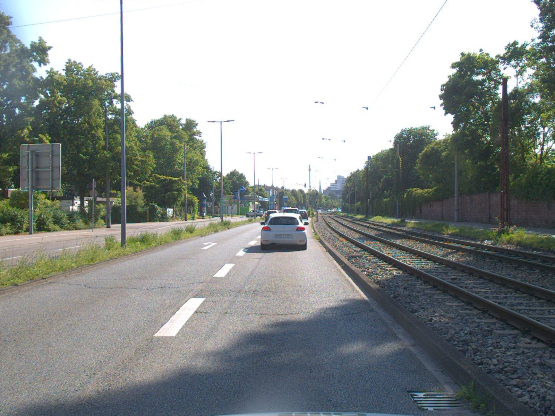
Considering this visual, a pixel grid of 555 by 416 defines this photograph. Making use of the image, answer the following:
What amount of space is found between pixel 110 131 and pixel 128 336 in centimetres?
5202

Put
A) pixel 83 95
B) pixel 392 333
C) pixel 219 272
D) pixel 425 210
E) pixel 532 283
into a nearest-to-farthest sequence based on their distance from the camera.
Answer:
pixel 392 333 < pixel 532 283 < pixel 219 272 < pixel 83 95 < pixel 425 210

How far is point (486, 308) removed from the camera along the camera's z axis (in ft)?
26.0

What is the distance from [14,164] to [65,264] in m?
33.5

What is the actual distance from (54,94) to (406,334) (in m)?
45.3

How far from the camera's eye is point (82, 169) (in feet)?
170

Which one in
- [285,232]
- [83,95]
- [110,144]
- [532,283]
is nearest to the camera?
[532,283]

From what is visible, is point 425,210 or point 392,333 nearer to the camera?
point 392,333

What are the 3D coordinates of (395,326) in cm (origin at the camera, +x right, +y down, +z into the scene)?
(163, 155, 766)

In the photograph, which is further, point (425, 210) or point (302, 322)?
point (425, 210)

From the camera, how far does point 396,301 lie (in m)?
8.74

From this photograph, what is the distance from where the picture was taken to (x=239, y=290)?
10.9m

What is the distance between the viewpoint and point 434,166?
5477cm

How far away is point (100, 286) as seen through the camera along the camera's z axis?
37.1 feet

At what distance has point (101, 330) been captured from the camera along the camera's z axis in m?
7.35

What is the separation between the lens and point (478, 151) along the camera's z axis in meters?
43.7

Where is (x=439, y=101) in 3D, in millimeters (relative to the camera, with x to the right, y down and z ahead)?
(12287, -7731, 42206)

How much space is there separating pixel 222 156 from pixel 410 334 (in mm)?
41504

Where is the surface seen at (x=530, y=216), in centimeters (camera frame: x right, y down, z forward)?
(1602, 49, 3508)

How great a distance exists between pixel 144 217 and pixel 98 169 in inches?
954

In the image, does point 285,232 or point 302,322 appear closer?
point 302,322

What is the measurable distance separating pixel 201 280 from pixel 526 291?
663 cm

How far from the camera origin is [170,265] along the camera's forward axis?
15.7m
